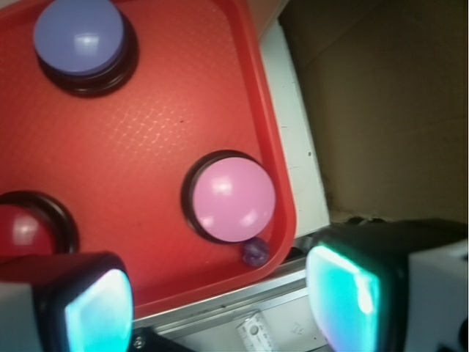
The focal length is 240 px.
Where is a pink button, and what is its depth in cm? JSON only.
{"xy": [233, 198], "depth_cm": 20.0}
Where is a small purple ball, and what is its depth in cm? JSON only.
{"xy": [256, 251], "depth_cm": 21.8}
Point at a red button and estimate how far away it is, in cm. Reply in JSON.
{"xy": [25, 234], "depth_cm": 16.6}
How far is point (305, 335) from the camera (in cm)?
25.1
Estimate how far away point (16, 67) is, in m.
0.19
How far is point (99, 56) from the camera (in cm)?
18.0
